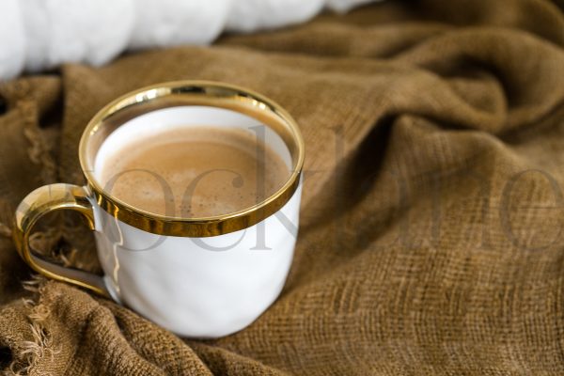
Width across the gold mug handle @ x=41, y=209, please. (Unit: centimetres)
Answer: 3.2 centimetres
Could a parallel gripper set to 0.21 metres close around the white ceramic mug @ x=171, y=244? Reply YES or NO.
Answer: YES
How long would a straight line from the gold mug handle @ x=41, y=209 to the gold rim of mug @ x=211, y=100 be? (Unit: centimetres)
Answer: 9.3 centimetres
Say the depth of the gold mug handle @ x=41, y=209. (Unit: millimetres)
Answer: 456 millimetres
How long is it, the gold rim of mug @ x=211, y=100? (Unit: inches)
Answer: 3.6 inches
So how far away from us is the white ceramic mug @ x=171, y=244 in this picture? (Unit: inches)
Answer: 17.5 inches
